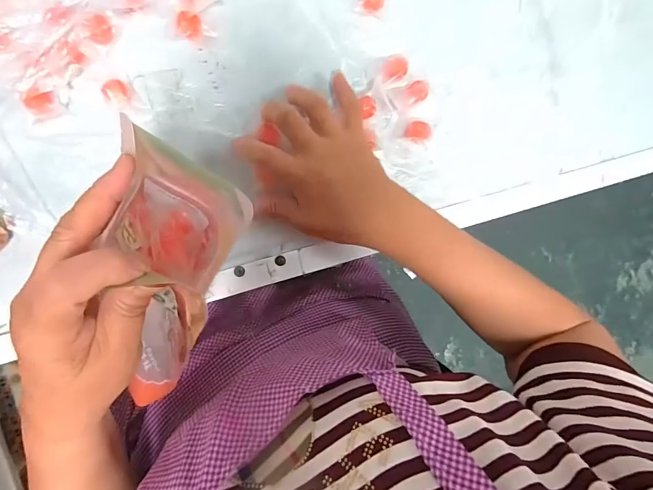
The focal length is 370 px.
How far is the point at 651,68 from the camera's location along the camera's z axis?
1.458 ft

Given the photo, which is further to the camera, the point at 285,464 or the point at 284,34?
the point at 284,34

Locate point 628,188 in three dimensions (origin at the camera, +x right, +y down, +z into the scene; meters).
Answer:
(1.007, -0.190, 1.379)

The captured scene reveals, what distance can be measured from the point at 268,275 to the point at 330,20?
0.792ft

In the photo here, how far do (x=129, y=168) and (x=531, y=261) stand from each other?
1.33m

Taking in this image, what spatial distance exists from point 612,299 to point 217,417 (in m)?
1.51

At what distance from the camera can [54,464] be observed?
204 millimetres

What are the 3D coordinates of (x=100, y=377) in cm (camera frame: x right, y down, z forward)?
(-11.7, 6.8, 18.0)

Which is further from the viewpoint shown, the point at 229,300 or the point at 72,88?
the point at 229,300

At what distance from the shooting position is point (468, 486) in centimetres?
19.9

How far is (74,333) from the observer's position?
160mm

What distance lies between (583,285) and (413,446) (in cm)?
137.0

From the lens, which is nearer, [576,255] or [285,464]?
[285,464]

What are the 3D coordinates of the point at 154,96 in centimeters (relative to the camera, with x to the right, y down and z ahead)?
(-15.3, -13.0, 31.1)

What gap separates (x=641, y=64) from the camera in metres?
0.44

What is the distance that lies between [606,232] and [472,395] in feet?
4.45

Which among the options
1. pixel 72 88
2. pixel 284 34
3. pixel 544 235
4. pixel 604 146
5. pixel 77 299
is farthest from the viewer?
pixel 544 235

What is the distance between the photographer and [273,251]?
1.121 ft

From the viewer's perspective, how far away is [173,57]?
315 mm

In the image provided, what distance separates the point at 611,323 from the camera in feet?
4.56

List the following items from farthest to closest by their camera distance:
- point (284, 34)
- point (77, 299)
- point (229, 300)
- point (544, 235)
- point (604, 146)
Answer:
point (544, 235) > point (604, 146) > point (229, 300) > point (284, 34) > point (77, 299)

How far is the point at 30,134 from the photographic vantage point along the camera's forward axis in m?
0.28

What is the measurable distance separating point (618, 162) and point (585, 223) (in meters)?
1.02
